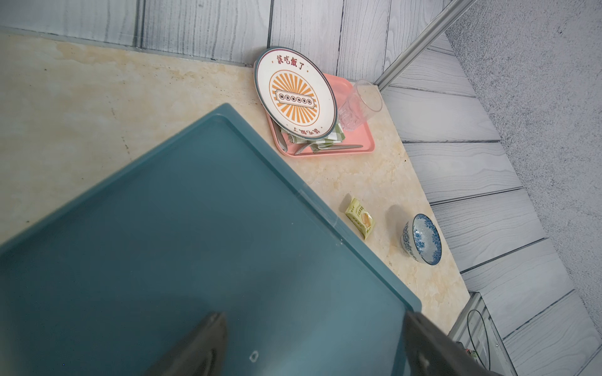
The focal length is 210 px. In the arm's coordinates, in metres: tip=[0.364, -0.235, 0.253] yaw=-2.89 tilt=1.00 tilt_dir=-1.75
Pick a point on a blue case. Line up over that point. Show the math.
Blue case: pixel (274, 276)
Spot straight below the gripper: (211, 302)
Gap right in the image ≈ -0.008 m (as if seen from straight overhead; perspective puts the point's pixel right of the landing spot)
Gap up in the image ≈ 0.018 m
Image right, in the arm's axes = (cos(yaw), sin(yaw)) = (cos(-2.89), sin(-2.89)) = (-0.969, -0.249)
Image up, in the arm's axes = (-sin(yaw), cos(yaw)) = (0.249, -0.969)
Move = gap right × image right + gap up × image up = -0.008 × (-0.969, -0.249) + 0.018 × (0.249, -0.969) = (0.012, -0.015) m
Goal = tip + move = (0.364, -0.235) + (0.012, -0.015) = (0.376, -0.250) m
Length of the move = √(0.012² + (-0.015)²) = 0.019 m
Lined up before the move (within 0.02 m)? 0.019 < 0.02, so yes
